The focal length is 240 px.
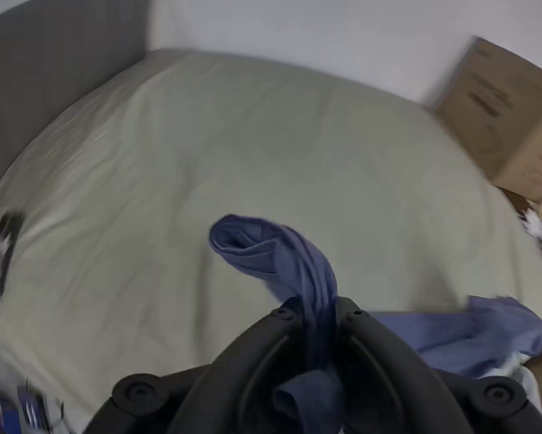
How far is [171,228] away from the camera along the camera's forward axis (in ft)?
1.201

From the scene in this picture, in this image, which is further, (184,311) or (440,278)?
(440,278)

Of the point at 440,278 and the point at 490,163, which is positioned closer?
the point at 440,278

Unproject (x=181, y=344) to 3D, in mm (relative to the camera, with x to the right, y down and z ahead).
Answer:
(-118, 158, 265)

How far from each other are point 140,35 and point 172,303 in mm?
1053

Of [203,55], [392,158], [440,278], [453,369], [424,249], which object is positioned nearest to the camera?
[453,369]

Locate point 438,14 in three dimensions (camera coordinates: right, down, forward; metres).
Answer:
(0.698, -0.910, 0.605)

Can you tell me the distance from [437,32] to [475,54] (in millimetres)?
225

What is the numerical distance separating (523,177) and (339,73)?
3.119 ft

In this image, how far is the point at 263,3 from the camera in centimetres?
73.0

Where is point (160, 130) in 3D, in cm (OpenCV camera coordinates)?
(-27.3, -19.6, 51.5)

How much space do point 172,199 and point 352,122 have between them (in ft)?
1.883

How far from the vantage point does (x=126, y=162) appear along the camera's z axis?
0.439 metres

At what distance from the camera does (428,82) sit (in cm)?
88.8

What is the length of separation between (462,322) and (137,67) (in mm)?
1289

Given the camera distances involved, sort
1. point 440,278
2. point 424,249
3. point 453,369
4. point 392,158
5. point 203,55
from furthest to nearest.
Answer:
1. point 203,55
2. point 392,158
3. point 424,249
4. point 440,278
5. point 453,369

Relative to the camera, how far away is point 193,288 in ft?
1.030

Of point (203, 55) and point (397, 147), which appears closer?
point (397, 147)

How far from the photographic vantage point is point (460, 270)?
1.230 ft

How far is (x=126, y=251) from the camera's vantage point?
1.081 ft

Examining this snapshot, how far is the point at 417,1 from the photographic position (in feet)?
1.945

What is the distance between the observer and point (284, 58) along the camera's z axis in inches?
36.20

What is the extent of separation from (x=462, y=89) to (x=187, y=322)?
1342 millimetres
